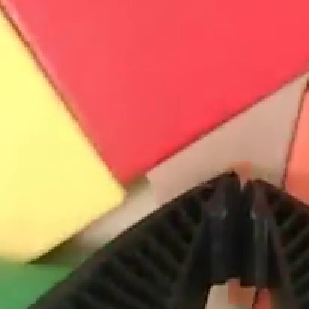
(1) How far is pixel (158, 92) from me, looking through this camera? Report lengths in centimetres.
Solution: 12.3
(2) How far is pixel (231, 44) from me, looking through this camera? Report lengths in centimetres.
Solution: 12.2
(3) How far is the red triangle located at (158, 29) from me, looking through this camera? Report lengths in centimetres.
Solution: 12.1
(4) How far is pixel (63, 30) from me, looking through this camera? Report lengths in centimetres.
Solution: 12.1
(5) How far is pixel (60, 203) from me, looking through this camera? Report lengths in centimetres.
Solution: 12.8
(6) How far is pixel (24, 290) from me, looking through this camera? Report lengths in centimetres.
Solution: 12.1
